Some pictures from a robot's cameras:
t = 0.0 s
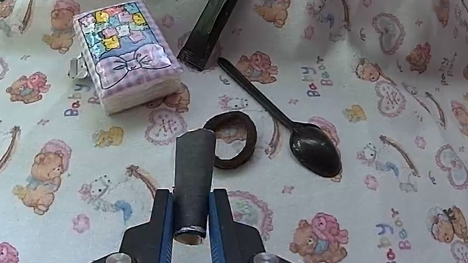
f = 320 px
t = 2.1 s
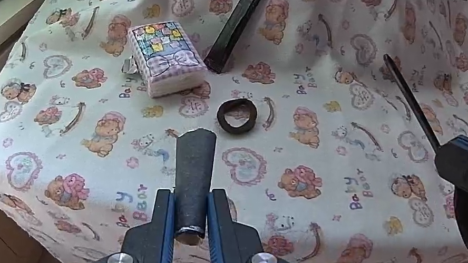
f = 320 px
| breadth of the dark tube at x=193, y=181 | 14 millimeters |
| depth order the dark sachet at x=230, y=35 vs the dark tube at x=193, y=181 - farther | The dark sachet |
